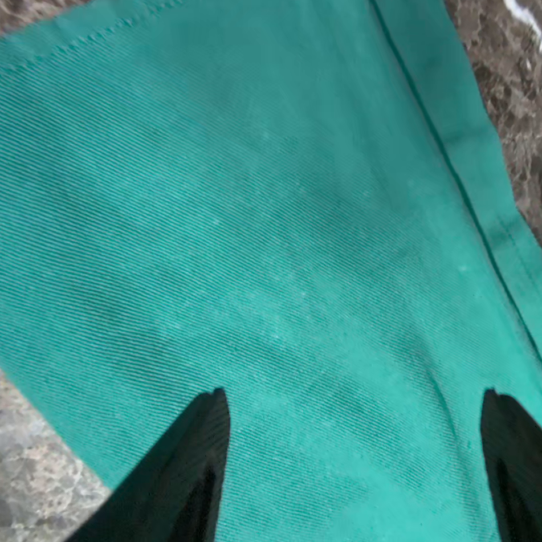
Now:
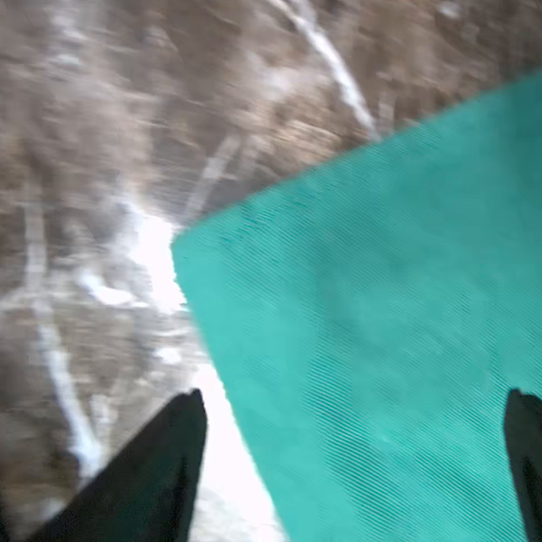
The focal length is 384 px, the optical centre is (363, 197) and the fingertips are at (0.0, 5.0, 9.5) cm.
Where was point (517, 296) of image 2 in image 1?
[292, 156]
